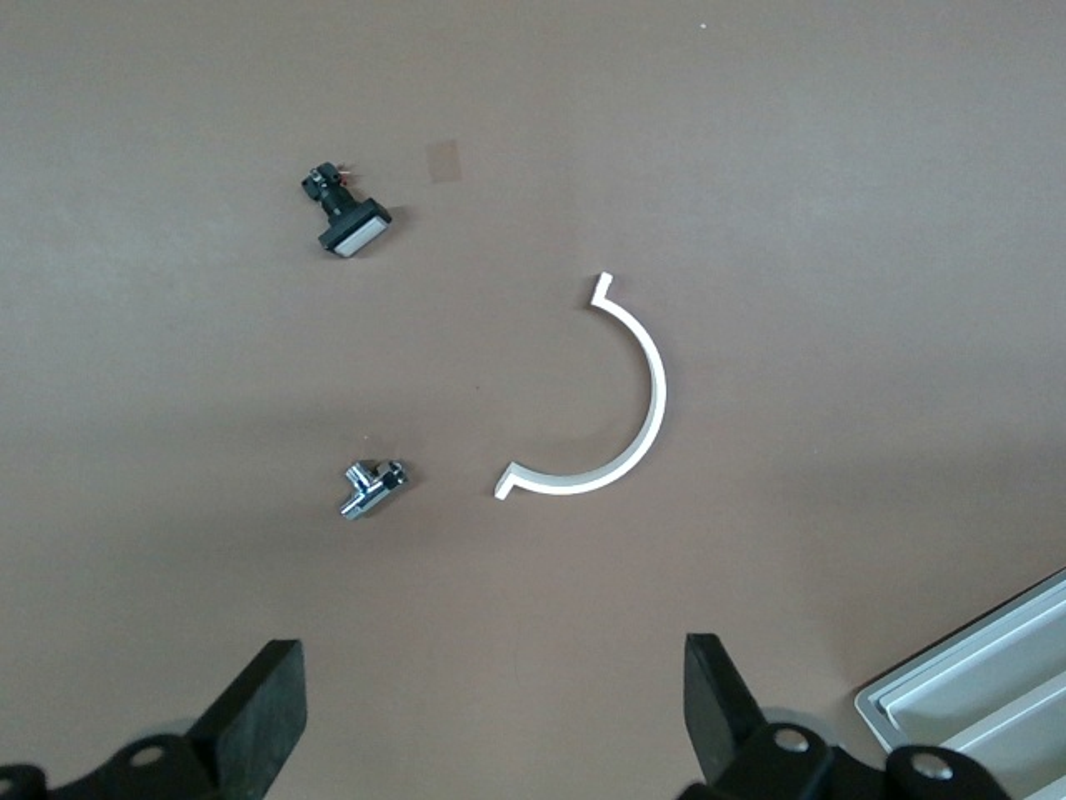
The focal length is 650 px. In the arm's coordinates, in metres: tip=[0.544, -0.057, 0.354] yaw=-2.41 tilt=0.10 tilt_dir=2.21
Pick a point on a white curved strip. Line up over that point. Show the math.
White curved strip: at (517, 475)
Where the gripper would land: (529, 402)
Offset right in the image: about -0.010 m
Offset up in the image: about -0.055 m
Image right, in the arm's axes = (cos(yaw), sin(yaw)) = (cos(-2.41), sin(-2.41)) = (-0.744, -0.668)
Image up, in the arm's axes = (-sin(yaw), cos(yaw)) = (0.668, -0.744)
Move = offset right * image right + offset up * image up = -0.010 * (-0.744, -0.668) + (-0.055) * (0.668, -0.744) = (-0.029, 0.048) m
New position = tip + move = (0.544, -0.057) + (-0.029, 0.048) = (0.515, -0.009) m
Length of the move = sqrt((-0.029)^2 + 0.048^2) = 0.056 m
Lined up before moving (within 0.02 m)? 0.056 >= 0.02, so no
